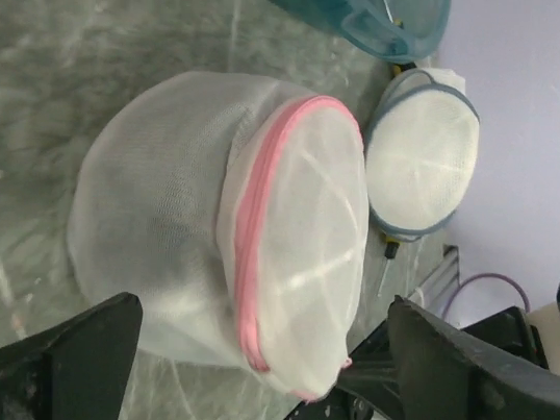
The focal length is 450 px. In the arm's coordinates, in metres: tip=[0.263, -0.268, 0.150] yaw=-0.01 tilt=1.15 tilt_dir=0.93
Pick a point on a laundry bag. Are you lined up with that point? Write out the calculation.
Laundry bag: pixel (219, 223)
Spot straight below the gripper: (161, 287)
Gap right in the picture ~ 0.011 m
Gap up in the picture ~ 0.026 m
Picture right, in the arm's axes = (cos(yaw), sin(yaw)) = (cos(-0.01), sin(-0.01)) = (1.000, -0.010)
Picture up, in the arm's axes = (-sin(yaw), cos(yaw)) = (0.010, 1.000)
Move = gap right * picture right + gap up * picture up = 0.011 * (1.000, -0.010) + 0.026 * (0.010, 1.000) = (0.011, 0.026) m
New position = tip + move = (0.263, -0.268) + (0.011, 0.026) = (0.274, -0.242) m
Distance to move = sqrt(0.011**2 + 0.026**2) = 0.028 m
Lined up (within 0.02 m)? 0.028 >= 0.02, so no
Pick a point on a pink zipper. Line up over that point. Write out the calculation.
Pink zipper: pixel (253, 205)
Spot straight below the gripper: (161, 287)
Gap right in the picture ~ 0.017 m
Gap up in the picture ~ 0.033 m
Picture right, in the arm's axes = (cos(yaw), sin(yaw)) = (cos(-0.01), sin(-0.01)) = (1.000, -0.010)
Picture up, in the arm's axes = (-sin(yaw), cos(yaw)) = (0.010, 1.000)
Move = gap right * picture right + gap up * picture up = 0.017 * (1.000, -0.010) + 0.033 * (0.010, 1.000) = (0.017, 0.033) m
New position = tip + move = (0.263, -0.268) + (0.017, 0.033) = (0.280, -0.235) m
Distance to move = sqrt(0.017**2 + 0.033**2) = 0.037 m
Already lined up (within 0.02 m)? 0.037 >= 0.02, so no
